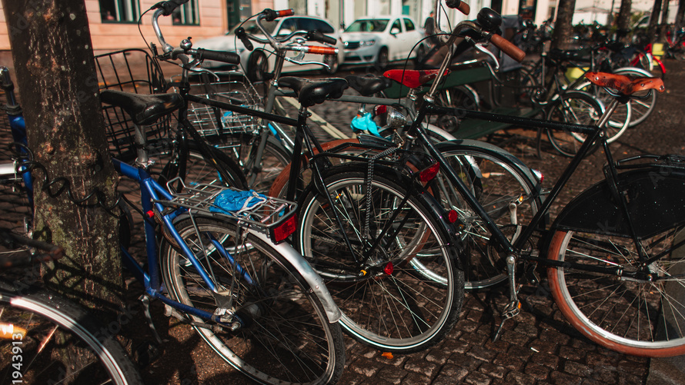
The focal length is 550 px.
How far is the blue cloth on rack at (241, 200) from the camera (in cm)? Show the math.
Edges: (215, 198), (266, 200)
True span ≈ 21.9 cm
Apparent span = √((266 - 215)² + (200 - 198)²) = 51 px
Distance = focal length · true span / apparent span = 550 · 21.9 / 51 = 236.2 cm
